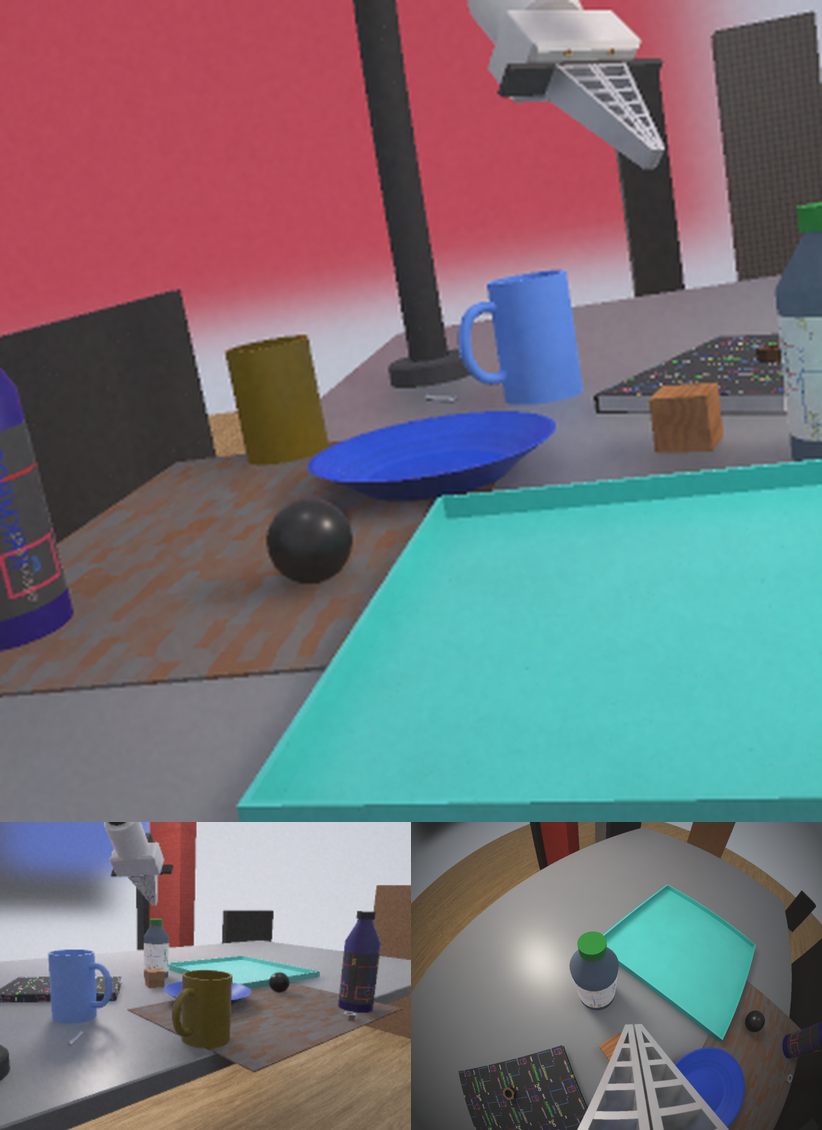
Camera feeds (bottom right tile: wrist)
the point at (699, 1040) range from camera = 27cm
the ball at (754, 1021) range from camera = 25cm
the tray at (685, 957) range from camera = 34cm
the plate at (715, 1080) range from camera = 24cm
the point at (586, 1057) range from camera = 25cm
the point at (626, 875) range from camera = 47cm
